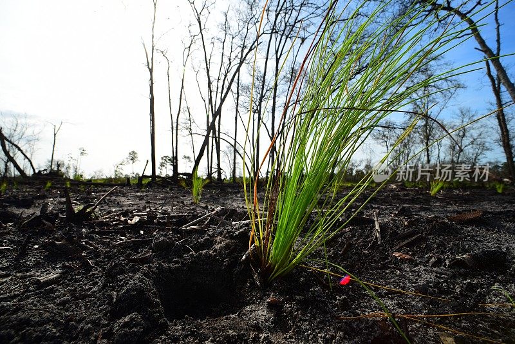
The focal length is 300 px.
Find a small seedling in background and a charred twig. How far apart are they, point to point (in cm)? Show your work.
Small seedling in background: pixel (197, 186), depth ≈ 210.5 cm
Charred twig: pixel (84, 209), depth ≈ 125.2 cm
Gap across the image ≈ 30.3 cm
Depth gap = 210.5 - 125.2 = 85.3 cm
Straight-line distance = sqrt(gap across the image^2 + depth gap^2) = sqrt(30.3^2 + 85.3^2) = 90.5 cm
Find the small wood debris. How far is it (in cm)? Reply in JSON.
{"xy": [466, 216], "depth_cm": 128.9}
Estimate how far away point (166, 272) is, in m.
0.86
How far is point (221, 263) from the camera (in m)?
0.89
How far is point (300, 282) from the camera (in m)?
0.81
